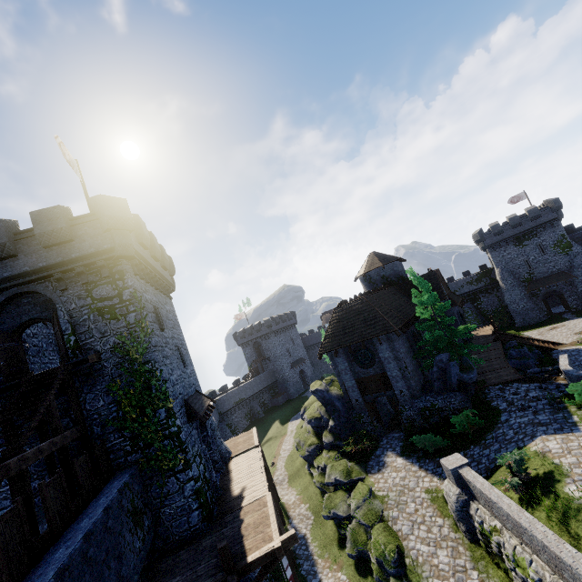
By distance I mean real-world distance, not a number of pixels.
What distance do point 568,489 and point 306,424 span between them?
2029 centimetres

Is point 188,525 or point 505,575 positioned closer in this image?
point 505,575

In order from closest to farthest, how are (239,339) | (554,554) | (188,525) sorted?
(554,554) → (188,525) → (239,339)

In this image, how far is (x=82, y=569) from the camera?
24.6 feet

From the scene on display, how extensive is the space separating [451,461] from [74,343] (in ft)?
62.5

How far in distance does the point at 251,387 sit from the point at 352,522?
133 feet

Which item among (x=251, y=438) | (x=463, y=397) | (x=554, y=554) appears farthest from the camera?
(x=251, y=438)

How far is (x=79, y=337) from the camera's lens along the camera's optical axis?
14.2 metres

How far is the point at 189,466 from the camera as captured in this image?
46.0 ft

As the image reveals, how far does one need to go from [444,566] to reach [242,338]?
2201 inches

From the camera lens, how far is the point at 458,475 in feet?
44.4

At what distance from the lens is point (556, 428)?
13625 mm

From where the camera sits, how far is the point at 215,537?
41.3 ft

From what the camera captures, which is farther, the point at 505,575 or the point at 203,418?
the point at 203,418

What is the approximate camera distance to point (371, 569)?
14.8 meters

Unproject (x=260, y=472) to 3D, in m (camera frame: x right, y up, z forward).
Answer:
(-1.83, -10.92, 17.52)

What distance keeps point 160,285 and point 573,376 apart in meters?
26.4

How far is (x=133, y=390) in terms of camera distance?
46.4 ft

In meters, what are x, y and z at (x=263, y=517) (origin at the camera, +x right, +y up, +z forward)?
(-1.21, -9.90, 12.70)

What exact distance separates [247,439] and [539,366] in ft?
80.9

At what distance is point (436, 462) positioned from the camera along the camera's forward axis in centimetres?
1744

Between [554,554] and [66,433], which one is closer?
[554,554]

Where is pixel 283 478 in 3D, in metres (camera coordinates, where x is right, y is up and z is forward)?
(-0.75, -18.16, 28.14)
